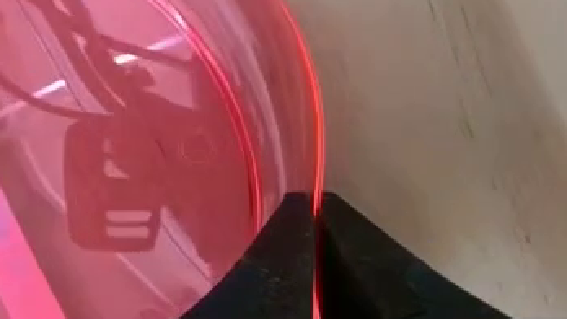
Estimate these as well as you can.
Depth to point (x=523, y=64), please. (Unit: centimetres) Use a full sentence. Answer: By my estimate, point (x=523, y=64) is 10.0 cm from the camera.
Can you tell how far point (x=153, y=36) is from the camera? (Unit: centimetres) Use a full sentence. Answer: Point (x=153, y=36) is at a depth of 10.7 cm.
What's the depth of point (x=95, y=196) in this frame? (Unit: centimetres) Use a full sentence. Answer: From the viewpoint of this photo, point (x=95, y=196) is 11.7 cm away.
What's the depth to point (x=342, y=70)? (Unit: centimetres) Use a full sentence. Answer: The distance between the camera and point (x=342, y=70) comes out to 10.3 cm.
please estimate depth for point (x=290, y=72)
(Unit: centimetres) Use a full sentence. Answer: The camera sees point (x=290, y=72) at a depth of 10.5 cm.
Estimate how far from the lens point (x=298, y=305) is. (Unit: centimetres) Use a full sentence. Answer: The z-distance from the camera to point (x=298, y=305) is 6.4 cm.
